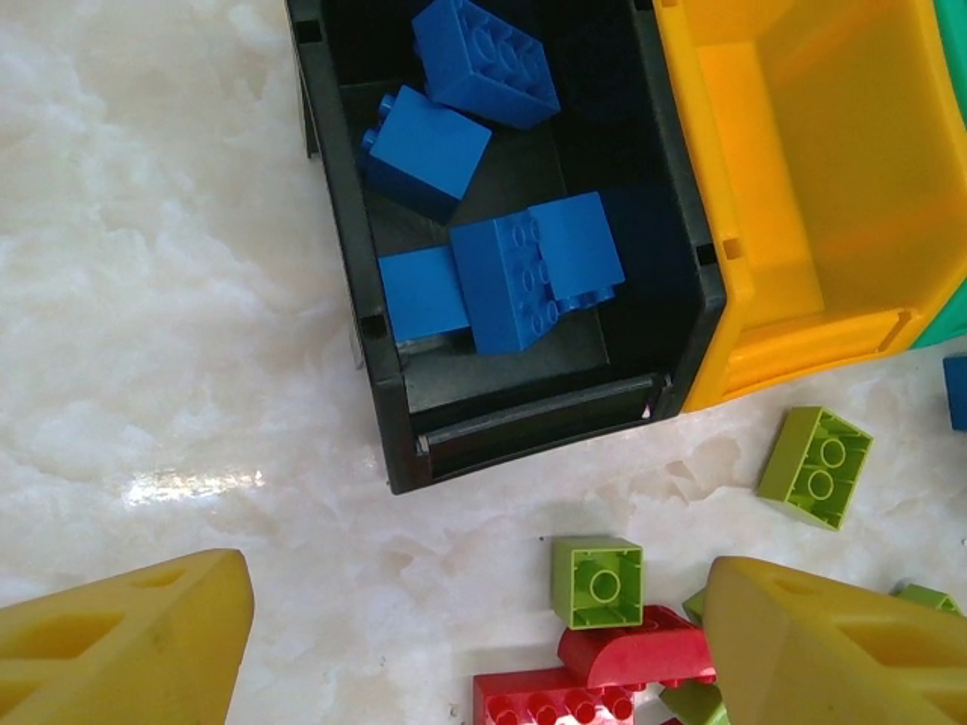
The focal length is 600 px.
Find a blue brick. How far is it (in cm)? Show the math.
Pixel: (511, 308)
Opposite edges: (491, 219), (521, 349)
Size in the image = √((521 - 491)² + (349 - 219)²) = 133 px
Real size ≈ 4.6 cm
Distance = focal length × real size / size in the image = 600 × 4.6 / 133 = 20.8 cm
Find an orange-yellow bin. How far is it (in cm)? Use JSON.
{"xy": [827, 136], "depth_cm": 27.0}
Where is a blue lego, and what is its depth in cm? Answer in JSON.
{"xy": [488, 71], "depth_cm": 22.4}
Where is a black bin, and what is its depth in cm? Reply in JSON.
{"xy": [602, 355], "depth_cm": 26.6}
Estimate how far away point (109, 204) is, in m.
0.23
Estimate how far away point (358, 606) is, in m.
0.24
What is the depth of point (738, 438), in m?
0.28
